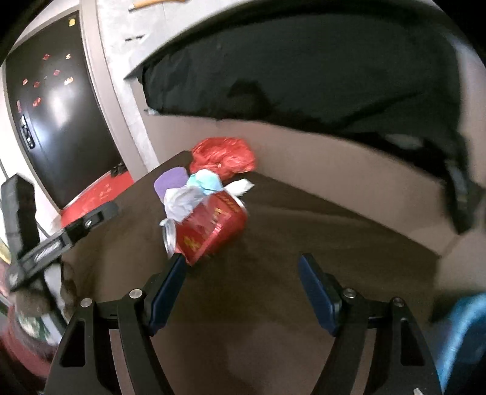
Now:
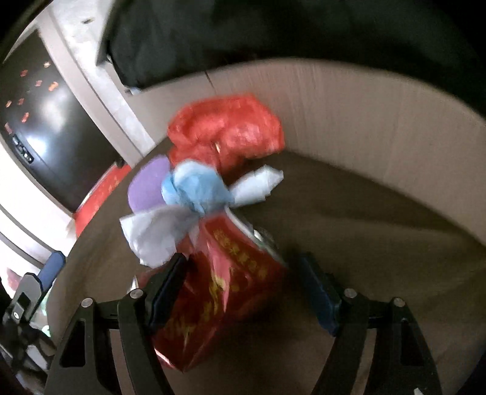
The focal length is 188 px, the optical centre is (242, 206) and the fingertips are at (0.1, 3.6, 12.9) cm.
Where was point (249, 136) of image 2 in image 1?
[237, 161]
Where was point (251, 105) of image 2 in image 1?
[241, 145]
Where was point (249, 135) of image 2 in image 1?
[237, 160]
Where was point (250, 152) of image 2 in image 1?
[236, 170]
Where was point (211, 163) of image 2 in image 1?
[215, 173]
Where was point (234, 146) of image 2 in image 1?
[228, 165]
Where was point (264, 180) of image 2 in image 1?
[242, 184]
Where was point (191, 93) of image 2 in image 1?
[203, 129]
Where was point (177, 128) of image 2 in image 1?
[197, 151]
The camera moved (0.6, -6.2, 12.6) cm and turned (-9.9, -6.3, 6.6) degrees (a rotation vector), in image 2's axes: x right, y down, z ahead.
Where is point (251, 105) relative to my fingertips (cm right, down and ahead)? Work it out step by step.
In image 1: (241, 145)
Lens distortion: too large to triangulate
Depth ≈ 15.2 cm
Right of the camera ≈ 0.9 cm
Down from the camera ≈ -9.1 cm
Offset = (right, down, depth) - fingertips = (0.9, -9.1, 15.2) - (0.1, 3.6, 12.9) = (0.8, -12.7, 2.3) cm
Between the fingers? no
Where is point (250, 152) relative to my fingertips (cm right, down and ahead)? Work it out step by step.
In image 1: (236, 170)
Lens distortion: too large to triangulate
Depth ≈ 14.8 cm
Right of the camera = (x - centre x) × depth / focal length = (250 - 242) × 14.8 / 188 = 0.6 cm
Down from the camera = (y - centre y) × depth / focal length = (152 - 206) × 14.8 / 188 = -4.3 cm
Offset = (right, down, depth) - fingertips = (0.6, -4.3, 14.8) - (0.1, 3.6, 12.9) = (0.5, -7.9, 1.9) cm
Between the fingers? no
